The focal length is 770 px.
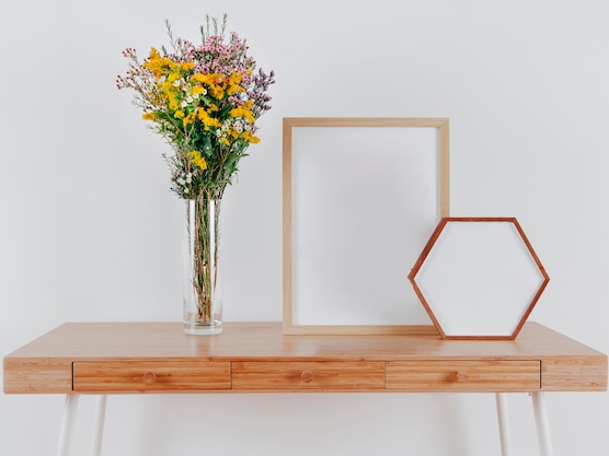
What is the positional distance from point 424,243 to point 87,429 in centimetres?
119

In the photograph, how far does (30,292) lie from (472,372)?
137 centimetres

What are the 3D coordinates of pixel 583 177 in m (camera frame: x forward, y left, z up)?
(2.42, -0.87, 0.16)

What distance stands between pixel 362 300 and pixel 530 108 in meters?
0.86

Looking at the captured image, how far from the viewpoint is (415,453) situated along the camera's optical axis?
2.41m

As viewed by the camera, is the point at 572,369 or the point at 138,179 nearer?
the point at 572,369

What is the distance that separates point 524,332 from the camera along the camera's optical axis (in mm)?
2077

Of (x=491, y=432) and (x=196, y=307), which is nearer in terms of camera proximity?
(x=196, y=307)

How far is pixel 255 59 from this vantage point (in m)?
2.36

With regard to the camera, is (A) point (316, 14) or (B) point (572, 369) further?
(A) point (316, 14)

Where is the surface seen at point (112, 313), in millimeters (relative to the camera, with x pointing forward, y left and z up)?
(2376, 591, -263)

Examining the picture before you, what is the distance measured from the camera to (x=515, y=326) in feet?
6.46

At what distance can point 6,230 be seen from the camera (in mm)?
2370

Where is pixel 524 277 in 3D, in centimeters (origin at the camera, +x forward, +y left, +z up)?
(199, -56, -13)

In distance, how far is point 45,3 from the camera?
93.2 inches

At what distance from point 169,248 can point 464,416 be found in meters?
1.06

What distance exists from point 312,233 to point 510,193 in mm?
723

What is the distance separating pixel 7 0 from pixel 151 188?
0.73 m

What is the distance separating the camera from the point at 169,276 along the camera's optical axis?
2.37 meters

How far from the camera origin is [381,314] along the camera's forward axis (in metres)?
2.05

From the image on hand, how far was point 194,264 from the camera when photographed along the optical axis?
6.56ft
